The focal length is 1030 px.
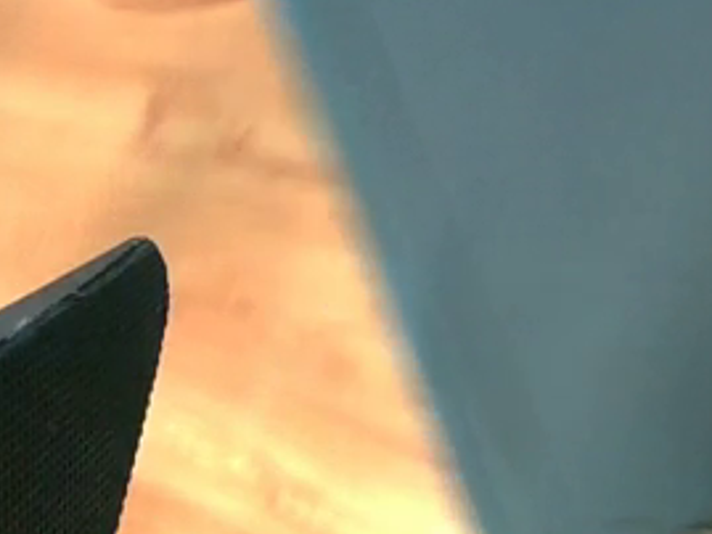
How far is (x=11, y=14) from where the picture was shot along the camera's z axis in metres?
0.884

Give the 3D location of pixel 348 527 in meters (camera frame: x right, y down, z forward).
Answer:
(-0.002, 0.146, 0.609)

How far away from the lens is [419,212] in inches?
9.74

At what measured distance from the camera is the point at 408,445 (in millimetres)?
596

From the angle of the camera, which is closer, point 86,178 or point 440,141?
point 440,141

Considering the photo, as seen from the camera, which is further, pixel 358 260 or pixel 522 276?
pixel 358 260

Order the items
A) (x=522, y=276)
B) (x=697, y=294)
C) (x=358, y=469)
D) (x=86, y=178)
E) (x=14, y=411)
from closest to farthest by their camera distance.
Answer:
(x=14, y=411), (x=697, y=294), (x=522, y=276), (x=358, y=469), (x=86, y=178)

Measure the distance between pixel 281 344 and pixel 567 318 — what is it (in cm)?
45.0

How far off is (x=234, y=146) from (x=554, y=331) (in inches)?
20.36

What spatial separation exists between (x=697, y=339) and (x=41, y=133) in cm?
70.9

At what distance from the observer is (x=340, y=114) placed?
0.878 feet

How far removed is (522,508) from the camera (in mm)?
218

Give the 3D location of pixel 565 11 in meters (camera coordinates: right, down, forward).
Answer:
(0.049, -0.060, 0.234)

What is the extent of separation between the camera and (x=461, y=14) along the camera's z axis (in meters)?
0.252

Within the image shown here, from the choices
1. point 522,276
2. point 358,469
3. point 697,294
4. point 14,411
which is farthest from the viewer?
point 358,469

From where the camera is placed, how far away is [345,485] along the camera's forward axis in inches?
24.23

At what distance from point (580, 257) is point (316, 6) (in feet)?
0.360

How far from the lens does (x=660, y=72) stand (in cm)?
21.8

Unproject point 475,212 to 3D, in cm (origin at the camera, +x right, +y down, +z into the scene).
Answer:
(2.8, -1.3, 23.8)

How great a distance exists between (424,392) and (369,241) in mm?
40

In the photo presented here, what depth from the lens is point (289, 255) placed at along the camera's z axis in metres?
0.669

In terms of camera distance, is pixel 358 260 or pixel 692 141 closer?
pixel 692 141

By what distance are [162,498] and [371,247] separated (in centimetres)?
47.5
